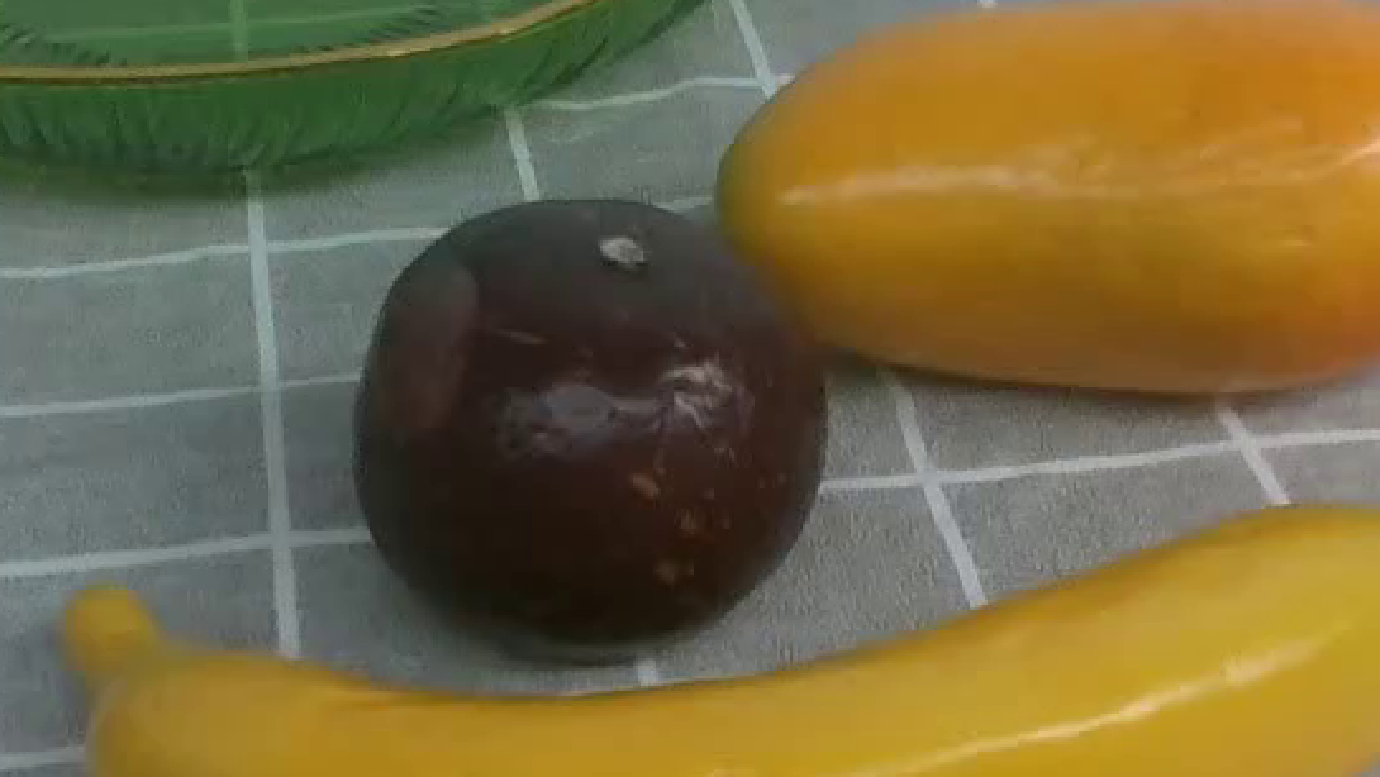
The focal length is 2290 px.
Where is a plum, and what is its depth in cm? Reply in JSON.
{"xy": [591, 370], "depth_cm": 29.0}
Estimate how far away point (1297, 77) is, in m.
0.320
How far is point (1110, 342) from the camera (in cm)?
33.4
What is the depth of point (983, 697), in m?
0.261
